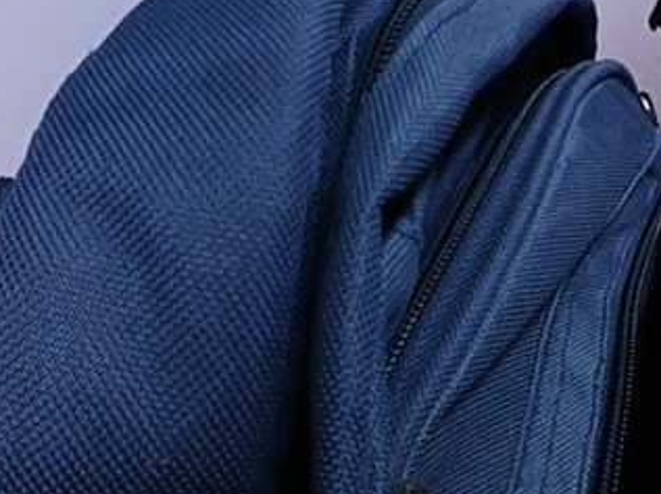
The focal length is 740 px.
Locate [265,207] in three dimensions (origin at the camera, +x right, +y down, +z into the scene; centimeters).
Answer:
(-0.8, -0.5, 9.0)

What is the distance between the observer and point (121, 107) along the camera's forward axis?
9.4 cm

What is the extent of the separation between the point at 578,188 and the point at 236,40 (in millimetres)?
79

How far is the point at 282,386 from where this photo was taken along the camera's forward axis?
3.40 inches

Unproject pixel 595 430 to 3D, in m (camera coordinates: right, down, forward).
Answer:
(0.048, 0.035, 0.128)

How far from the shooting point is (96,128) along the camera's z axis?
92 millimetres

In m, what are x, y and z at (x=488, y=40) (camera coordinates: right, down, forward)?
(0.029, -0.037, 0.128)

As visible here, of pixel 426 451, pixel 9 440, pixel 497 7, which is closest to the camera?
pixel 9 440

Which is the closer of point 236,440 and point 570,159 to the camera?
point 236,440

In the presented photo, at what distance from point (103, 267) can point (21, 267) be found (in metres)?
0.010

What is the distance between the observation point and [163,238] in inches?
3.45

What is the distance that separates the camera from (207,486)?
82 mm

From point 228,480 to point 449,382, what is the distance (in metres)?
0.042

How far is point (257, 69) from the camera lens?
96 mm

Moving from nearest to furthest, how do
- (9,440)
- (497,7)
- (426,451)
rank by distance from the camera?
(9,440) < (426,451) < (497,7)

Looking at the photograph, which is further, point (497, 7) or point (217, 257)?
point (497, 7)

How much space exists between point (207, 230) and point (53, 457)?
0.033 meters

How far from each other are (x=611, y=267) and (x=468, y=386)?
5.1 centimetres

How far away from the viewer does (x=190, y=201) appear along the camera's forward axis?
9.0 centimetres

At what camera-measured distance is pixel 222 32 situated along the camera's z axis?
0.329ft

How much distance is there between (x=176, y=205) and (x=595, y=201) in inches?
3.69

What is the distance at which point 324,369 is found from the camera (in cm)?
8.7
